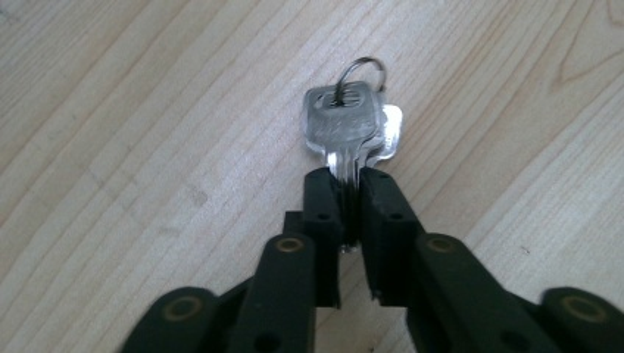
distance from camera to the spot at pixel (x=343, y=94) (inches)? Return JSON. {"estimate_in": 3.6}
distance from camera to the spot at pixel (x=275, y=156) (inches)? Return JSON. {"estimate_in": 4.5}
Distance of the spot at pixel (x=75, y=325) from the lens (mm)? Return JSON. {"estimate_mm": 113}
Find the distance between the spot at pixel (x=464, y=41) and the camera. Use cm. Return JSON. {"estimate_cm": 11.4}
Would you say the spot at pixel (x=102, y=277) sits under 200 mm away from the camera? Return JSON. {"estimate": true}
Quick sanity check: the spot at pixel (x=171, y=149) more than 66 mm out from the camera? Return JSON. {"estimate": true}
